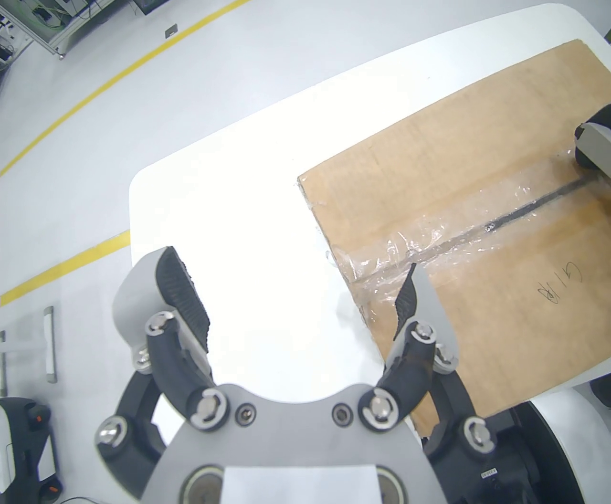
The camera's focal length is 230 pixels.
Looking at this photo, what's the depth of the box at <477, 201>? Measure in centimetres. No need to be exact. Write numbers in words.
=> seventeen centimetres
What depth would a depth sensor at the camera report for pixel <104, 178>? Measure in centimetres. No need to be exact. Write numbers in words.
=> one hundred forty-eight centimetres
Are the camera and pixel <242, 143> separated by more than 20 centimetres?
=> yes
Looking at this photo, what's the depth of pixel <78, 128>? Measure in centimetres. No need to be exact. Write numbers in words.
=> one hundred sixty-nine centimetres
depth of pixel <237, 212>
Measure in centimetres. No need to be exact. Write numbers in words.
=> forty-two centimetres
